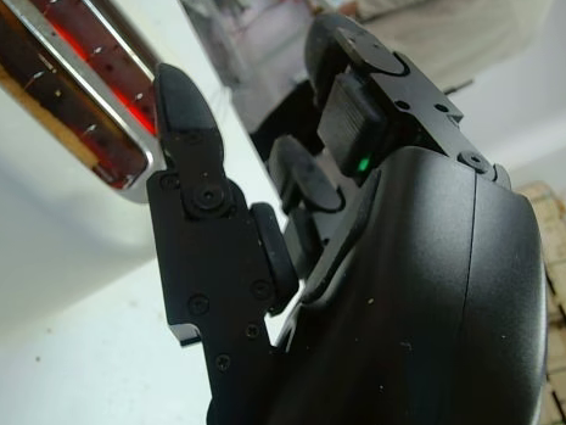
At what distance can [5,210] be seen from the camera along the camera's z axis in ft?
0.395

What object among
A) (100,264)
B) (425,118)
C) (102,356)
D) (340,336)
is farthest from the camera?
(102,356)

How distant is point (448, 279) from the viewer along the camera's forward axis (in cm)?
6.1

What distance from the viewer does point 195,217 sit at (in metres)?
0.081

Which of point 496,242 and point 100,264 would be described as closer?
point 496,242

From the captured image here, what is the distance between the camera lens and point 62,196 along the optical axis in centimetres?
12.0

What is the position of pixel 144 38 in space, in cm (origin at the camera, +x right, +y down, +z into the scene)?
(-6.9, -8.6, 18.8)

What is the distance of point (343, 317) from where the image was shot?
59 mm

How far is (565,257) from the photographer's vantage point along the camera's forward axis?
8.262 ft

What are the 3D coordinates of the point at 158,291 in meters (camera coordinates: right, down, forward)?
(-0.111, 0.071, 0.327)

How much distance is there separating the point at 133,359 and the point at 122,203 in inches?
7.87

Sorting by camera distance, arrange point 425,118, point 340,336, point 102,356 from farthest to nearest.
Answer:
point 102,356, point 425,118, point 340,336

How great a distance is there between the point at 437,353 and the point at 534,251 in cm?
3.1

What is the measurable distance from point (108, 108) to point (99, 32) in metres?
0.044

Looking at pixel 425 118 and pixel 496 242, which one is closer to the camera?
pixel 496 242

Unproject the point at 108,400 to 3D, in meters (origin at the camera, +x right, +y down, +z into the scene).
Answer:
(-0.123, 0.132, 0.252)

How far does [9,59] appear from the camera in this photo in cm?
13.3

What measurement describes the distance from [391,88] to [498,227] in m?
0.047

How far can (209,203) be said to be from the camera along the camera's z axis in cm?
8.3

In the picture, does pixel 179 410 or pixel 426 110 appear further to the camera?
pixel 179 410

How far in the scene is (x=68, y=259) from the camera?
134mm

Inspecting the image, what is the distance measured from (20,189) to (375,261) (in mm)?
112
